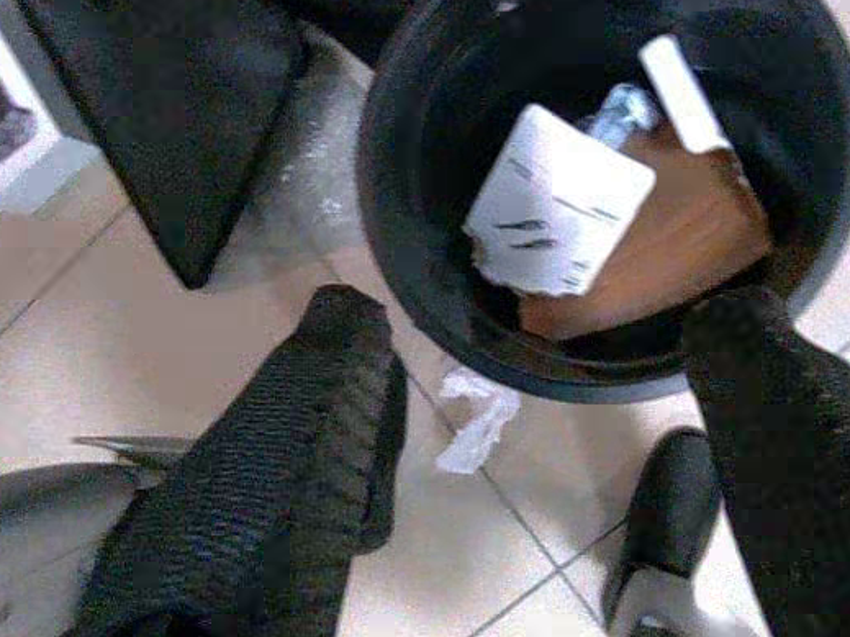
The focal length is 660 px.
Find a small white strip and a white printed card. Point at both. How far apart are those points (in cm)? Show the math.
Small white strip: pixel (682, 92), depth ≈ 40.6 cm
White printed card: pixel (559, 202), depth ≈ 42.6 cm
Offset in the image plane ≈ 9.9 cm
Depth offset = 42.6 - 40.6 = 2.0 cm
Distance = √(offset in the image plane² + depth offset²) = √(9.9² + 2.0²) = 10.1 cm
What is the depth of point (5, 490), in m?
0.259
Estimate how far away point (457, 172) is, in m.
0.453
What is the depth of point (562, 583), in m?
0.559
